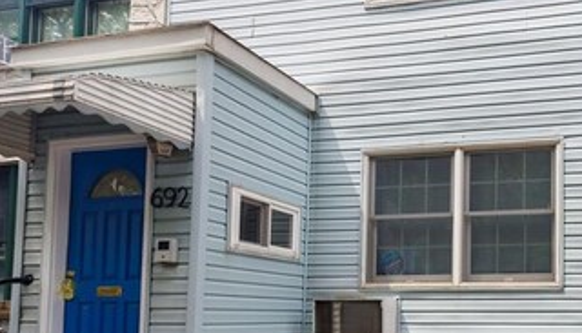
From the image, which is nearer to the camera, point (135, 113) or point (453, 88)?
point (135, 113)

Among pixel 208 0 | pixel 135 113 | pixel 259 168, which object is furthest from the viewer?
pixel 208 0

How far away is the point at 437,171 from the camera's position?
32.0 ft

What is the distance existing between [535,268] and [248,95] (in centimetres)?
302

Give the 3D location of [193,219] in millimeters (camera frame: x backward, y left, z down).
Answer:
(-7955, 752, 407)

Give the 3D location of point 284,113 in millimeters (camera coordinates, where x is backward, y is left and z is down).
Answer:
(-9547, 59, -491)

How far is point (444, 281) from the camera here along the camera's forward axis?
374 inches

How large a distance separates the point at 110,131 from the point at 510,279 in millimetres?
3792

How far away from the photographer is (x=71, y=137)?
28.6 ft

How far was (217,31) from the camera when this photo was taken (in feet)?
26.7

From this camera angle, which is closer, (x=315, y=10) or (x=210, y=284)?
(x=210, y=284)

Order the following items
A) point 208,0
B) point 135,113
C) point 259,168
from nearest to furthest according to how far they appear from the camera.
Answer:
point 135,113
point 259,168
point 208,0

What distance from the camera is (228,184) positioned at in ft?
27.5

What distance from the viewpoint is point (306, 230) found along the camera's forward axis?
9.96 meters

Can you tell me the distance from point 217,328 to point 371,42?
343cm

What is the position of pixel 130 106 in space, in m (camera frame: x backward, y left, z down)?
(-7.45, 1.17, -0.44)

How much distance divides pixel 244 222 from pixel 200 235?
89cm

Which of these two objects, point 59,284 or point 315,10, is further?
point 315,10

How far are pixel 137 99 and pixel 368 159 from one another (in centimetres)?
310

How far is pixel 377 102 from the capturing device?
32.5 ft

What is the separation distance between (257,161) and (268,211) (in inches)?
19.5

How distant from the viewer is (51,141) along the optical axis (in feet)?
28.9

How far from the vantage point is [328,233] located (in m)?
9.90
